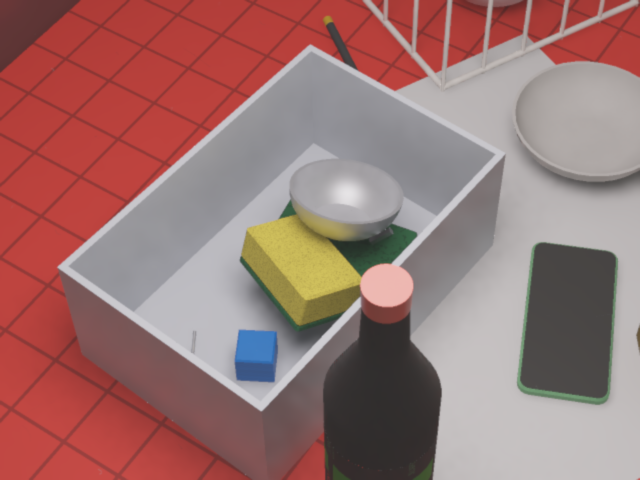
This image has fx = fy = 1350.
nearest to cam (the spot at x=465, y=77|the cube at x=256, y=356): the cube at x=256, y=356
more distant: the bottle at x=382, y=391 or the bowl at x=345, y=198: the bowl
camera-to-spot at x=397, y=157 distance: 46 inches
